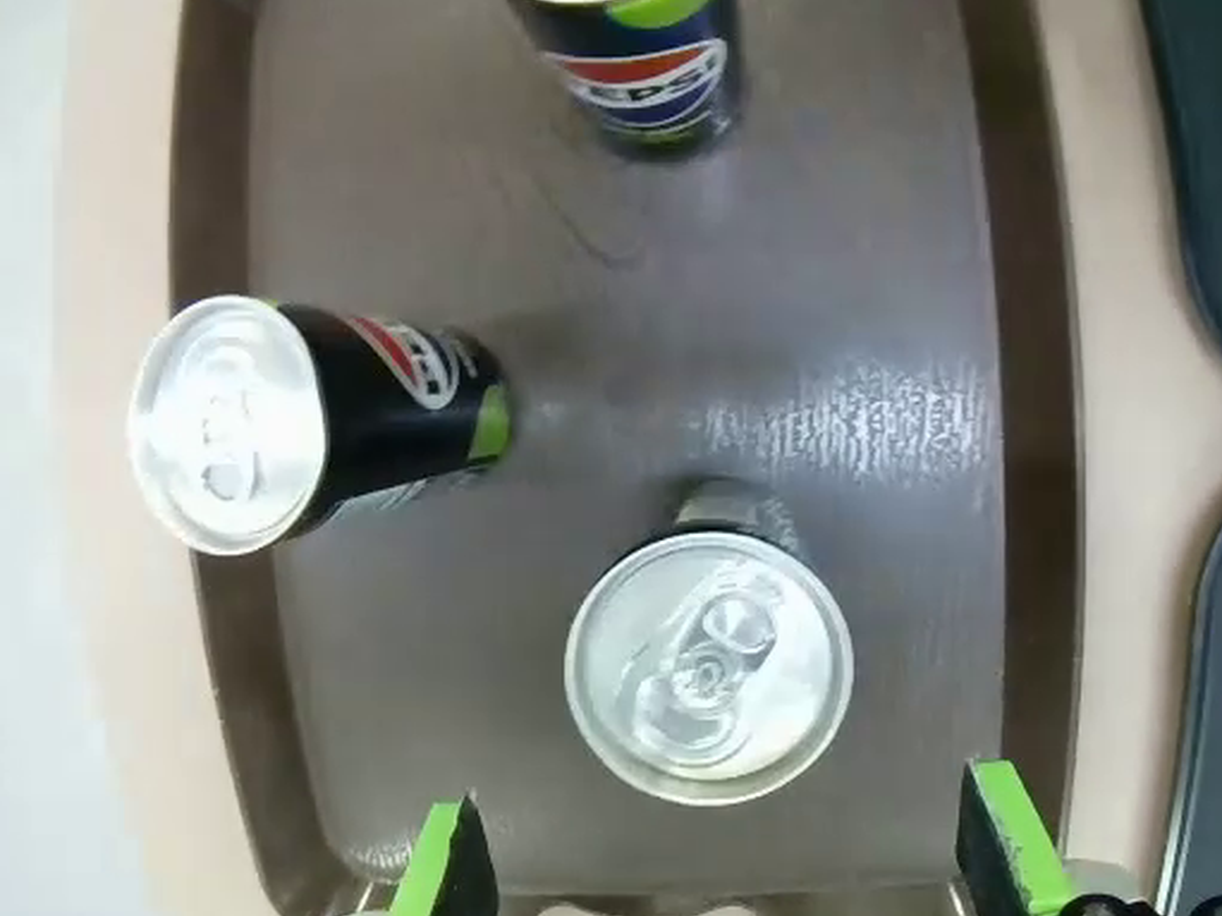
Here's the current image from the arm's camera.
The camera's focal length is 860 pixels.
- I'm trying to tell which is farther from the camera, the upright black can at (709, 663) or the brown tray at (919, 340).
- The brown tray.
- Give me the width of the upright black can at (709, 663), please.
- 5.2 cm.
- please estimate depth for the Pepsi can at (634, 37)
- 15.1 cm.
